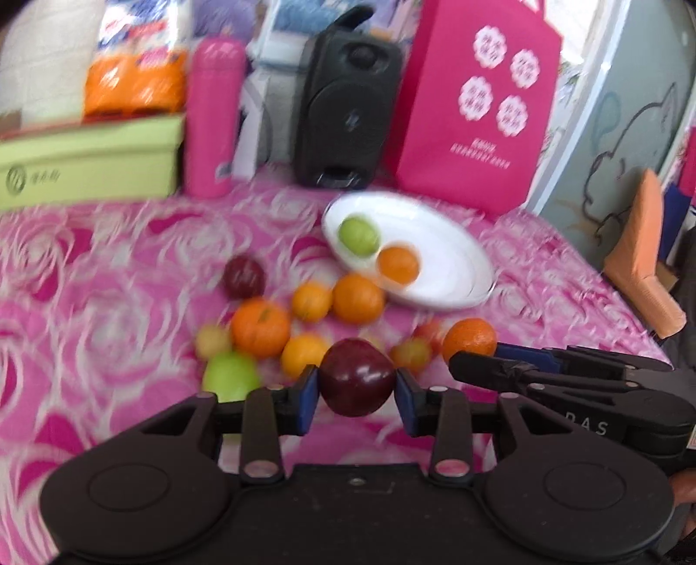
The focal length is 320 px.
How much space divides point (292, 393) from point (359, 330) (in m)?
0.151

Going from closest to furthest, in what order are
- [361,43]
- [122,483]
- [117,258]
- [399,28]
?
[122,483], [117,258], [361,43], [399,28]

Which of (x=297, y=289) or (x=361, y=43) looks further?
(x=361, y=43)

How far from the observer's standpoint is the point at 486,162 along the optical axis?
0.481 meters

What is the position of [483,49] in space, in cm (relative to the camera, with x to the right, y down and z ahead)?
(19.0, -37.6, 35.5)

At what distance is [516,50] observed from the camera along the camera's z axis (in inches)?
14.38

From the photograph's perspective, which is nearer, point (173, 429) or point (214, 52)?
point (173, 429)

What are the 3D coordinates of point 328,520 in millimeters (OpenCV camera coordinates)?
(-5, 39, 46)

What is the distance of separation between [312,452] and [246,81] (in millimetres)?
395

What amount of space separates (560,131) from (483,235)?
0.478m

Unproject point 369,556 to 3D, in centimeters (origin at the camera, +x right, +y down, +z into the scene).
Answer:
(0.2, 4.0, 3.8)

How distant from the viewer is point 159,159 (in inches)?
10.93

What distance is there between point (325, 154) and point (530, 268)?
1.149 ft

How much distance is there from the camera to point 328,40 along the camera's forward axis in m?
0.289

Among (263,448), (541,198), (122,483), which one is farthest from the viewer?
(541,198)

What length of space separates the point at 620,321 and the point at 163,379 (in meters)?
0.655

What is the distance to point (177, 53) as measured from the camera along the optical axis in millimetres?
247

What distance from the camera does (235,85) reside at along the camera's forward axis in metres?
0.277

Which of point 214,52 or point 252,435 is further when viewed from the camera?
point 214,52

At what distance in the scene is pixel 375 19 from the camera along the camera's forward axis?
368 millimetres

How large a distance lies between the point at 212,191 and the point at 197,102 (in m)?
0.109

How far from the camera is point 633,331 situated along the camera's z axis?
43.2cm

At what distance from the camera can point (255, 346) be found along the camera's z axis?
0.196 meters
